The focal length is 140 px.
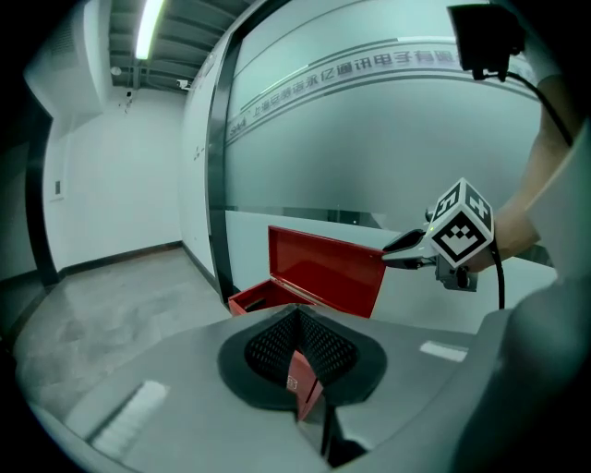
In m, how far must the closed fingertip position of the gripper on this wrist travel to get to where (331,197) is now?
0.405

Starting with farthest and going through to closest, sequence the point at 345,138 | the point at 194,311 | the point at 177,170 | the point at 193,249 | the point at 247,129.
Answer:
the point at 177,170
the point at 193,249
the point at 194,311
the point at 247,129
the point at 345,138

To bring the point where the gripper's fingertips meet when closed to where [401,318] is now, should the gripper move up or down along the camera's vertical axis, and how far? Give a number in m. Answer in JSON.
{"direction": "down", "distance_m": 0.224}

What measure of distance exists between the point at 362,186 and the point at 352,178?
1.57 inches

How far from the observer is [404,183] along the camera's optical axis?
30.9 cm

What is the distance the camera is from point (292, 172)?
53.4 cm

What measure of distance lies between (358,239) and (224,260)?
2.995ft

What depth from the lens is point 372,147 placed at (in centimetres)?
34.1

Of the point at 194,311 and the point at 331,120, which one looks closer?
the point at 331,120

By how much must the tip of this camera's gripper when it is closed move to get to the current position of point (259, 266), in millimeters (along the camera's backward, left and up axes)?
(-659, 196, -128)

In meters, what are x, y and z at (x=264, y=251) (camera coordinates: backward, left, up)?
(-0.719, 0.150, -0.090)

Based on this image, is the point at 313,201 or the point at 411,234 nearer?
the point at 411,234

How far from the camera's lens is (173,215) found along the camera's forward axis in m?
2.073

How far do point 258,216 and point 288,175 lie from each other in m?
0.273

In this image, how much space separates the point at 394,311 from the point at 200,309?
1.273m

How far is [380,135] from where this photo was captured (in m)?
0.317

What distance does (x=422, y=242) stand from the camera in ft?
0.607

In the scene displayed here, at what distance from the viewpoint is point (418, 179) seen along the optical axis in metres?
0.284

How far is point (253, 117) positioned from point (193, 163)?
3.247 feet

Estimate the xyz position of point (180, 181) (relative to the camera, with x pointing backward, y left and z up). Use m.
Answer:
(-1.729, 1.729, 0.815)

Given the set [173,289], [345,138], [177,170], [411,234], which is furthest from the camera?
[177,170]

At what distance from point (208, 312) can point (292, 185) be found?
3.657 feet

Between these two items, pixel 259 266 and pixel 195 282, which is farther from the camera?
pixel 195 282

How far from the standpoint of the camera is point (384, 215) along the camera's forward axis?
14.15 inches

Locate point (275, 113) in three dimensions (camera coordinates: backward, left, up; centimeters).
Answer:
(-53.1, 8.2, 57.0)

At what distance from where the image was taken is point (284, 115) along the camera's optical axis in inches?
19.78

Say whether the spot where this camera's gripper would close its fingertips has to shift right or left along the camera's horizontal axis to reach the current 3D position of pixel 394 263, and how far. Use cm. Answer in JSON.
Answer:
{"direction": "right", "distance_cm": 17.9}
